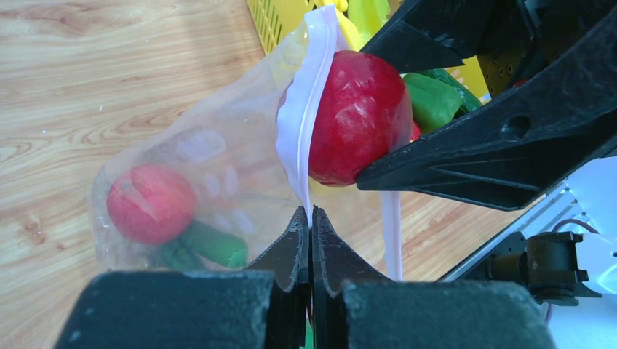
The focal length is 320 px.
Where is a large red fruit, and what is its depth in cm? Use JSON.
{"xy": [359, 117], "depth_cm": 14.7}
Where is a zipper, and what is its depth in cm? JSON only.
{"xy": [298, 123], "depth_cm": 13.8}
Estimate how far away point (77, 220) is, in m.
0.346
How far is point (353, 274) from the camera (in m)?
0.077
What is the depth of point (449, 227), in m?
0.522
